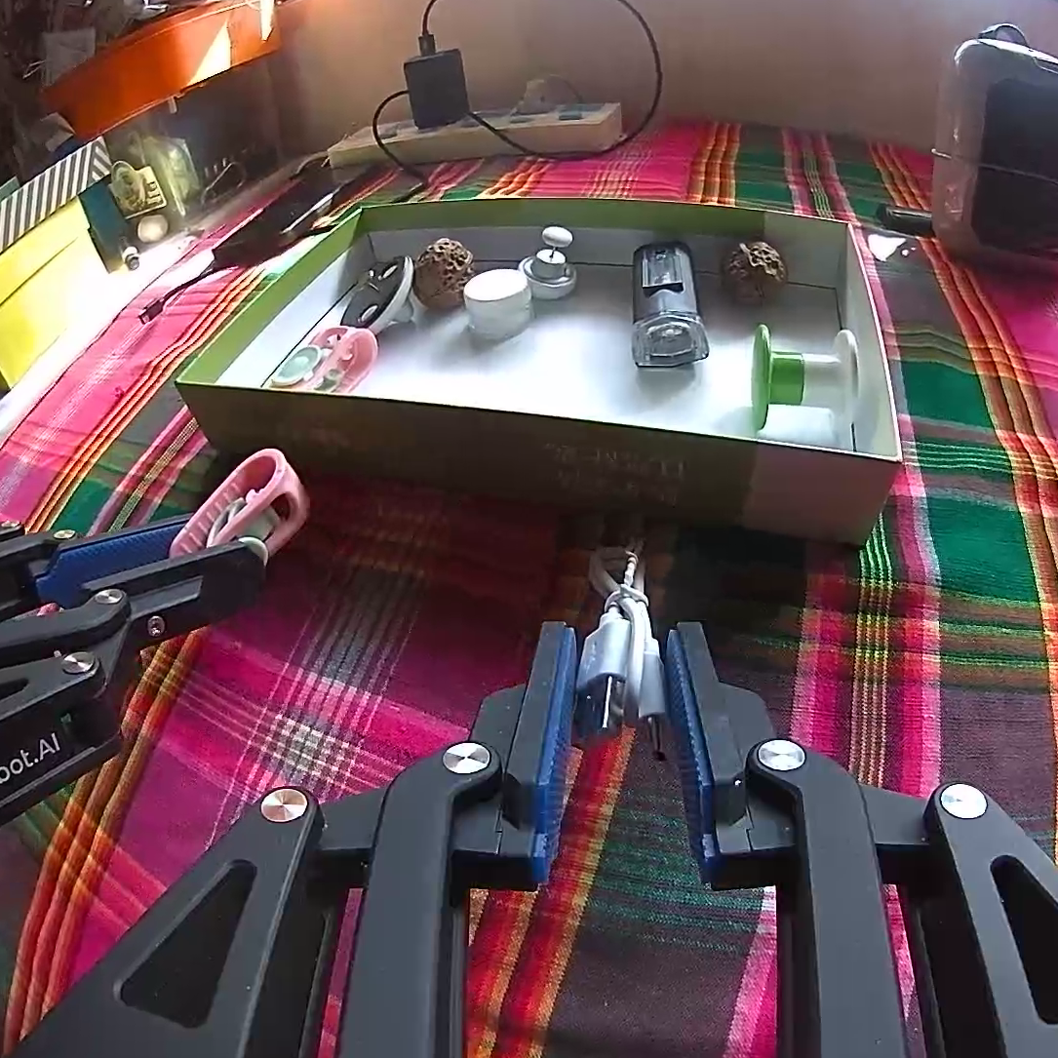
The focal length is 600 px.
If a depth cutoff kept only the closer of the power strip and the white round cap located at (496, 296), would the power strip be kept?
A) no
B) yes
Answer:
A
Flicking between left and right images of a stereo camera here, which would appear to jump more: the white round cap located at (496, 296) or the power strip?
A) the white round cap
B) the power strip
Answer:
A
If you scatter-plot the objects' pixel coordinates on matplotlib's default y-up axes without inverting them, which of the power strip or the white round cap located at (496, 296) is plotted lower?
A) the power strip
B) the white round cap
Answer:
A
